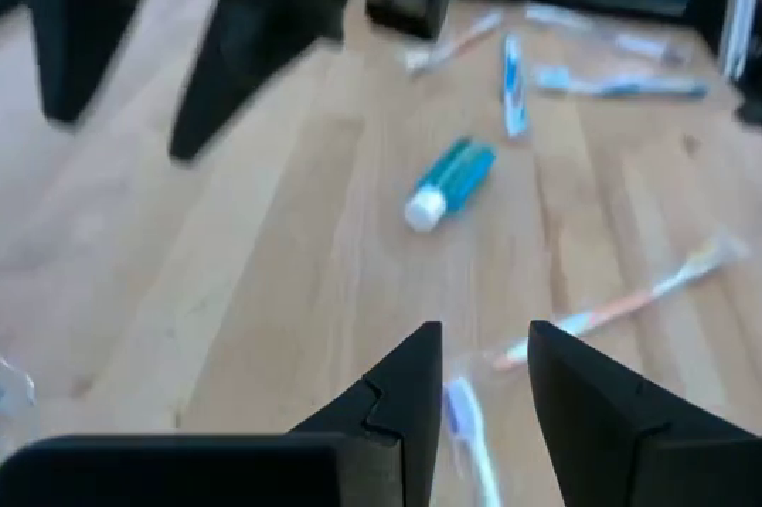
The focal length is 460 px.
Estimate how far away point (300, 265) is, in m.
0.28
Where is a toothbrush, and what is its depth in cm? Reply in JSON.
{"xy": [462, 407], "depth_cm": 23.0}
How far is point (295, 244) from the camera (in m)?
0.29
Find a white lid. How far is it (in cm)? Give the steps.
Position in the image: (425, 208)
Opposite edges: (411, 227), (439, 192)
Size in pixels = √((439 − 411)² + (227 − 192)²) = 45 px
Real size ≈ 3.0 cm
Depth = focal length × real size / size in pixels = 460 × 3.0 / 45 = 30.7 cm
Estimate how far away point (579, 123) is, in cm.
40.7
